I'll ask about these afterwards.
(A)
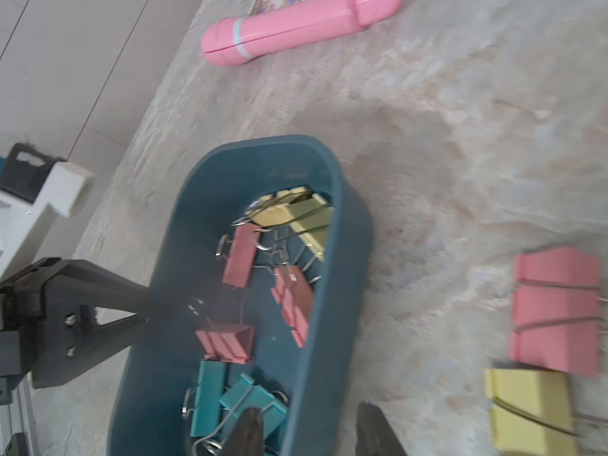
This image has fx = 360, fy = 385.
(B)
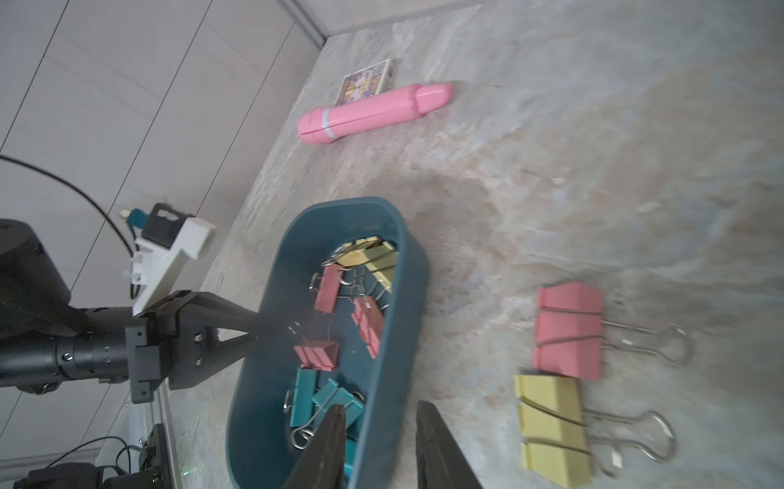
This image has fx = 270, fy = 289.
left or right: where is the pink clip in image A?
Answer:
Right.
